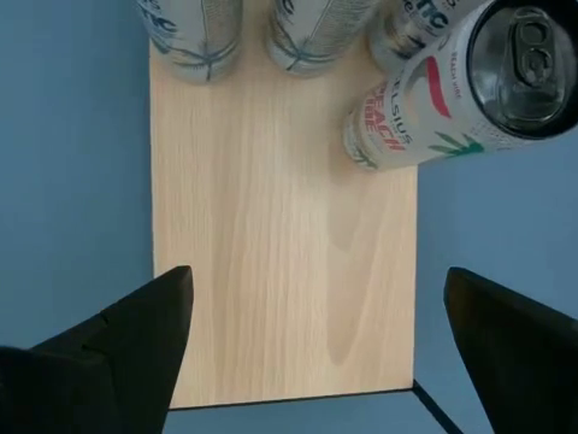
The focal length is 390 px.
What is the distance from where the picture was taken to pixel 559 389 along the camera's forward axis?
0.07 m

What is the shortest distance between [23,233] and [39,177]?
44 millimetres

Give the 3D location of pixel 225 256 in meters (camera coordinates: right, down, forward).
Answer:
(-0.045, 0.028, 0.277)

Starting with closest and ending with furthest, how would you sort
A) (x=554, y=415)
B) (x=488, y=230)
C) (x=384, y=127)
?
(x=554, y=415) → (x=384, y=127) → (x=488, y=230)

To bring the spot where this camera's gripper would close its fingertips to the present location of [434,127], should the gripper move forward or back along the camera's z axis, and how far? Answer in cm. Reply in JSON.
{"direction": "forward", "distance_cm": 5.6}

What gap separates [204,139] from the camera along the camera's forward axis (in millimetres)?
271

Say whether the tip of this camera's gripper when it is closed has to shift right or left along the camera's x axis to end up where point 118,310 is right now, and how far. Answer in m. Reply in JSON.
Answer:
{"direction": "left", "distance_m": 0.044}

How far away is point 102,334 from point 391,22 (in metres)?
0.24

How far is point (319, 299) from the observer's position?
0.947 ft

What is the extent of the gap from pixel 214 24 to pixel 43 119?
18.5 cm

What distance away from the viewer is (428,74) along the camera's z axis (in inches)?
6.28

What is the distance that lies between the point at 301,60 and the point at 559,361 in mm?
227

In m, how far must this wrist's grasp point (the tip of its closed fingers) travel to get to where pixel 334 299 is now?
0.19

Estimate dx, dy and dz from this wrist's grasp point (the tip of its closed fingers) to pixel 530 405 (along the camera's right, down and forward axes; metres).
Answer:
(0.036, 0.017, -0.035)

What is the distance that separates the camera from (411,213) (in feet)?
0.97

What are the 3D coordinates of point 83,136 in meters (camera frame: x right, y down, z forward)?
(-0.160, -0.062, 0.304)

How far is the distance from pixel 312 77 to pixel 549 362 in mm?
247

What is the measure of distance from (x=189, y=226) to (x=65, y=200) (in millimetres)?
111

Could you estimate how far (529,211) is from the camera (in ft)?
1.18

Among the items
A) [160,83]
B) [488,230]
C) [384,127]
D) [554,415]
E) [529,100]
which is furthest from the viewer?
[488,230]

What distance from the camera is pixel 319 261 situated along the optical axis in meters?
0.29

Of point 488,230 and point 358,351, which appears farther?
point 488,230

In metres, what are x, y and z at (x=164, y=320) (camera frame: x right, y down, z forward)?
(-0.027, 0.022, 0.083)

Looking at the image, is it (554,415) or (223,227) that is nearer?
(554,415)

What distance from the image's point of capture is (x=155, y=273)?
10.67 inches

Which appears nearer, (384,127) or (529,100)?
(529,100)

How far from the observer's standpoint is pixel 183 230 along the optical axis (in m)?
0.27
